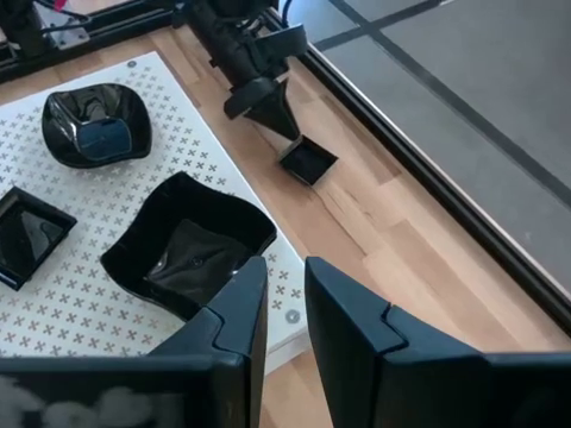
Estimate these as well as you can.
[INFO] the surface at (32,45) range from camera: 556 millimetres.
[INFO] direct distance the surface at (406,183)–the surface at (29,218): 432 millimetres.
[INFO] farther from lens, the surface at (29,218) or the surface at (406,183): The surface at (406,183).
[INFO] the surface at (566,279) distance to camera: 1412 millimetres.
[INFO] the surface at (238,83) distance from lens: 476 millimetres.
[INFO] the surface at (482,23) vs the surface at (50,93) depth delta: 1798 millimetres.
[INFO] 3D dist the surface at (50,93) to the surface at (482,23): 2392 millimetres.
